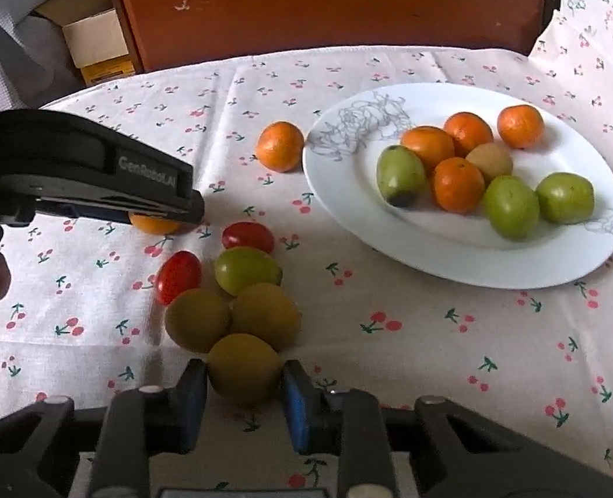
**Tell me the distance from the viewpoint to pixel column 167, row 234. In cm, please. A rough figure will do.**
23 centimetres

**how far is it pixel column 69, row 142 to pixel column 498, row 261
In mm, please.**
180 millimetres

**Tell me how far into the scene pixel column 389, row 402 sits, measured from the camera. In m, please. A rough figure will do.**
0.16 metres

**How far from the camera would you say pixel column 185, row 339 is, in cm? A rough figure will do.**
16 centimetres

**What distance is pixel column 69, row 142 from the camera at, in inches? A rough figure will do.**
4 inches

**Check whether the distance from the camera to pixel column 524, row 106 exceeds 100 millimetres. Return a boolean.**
True

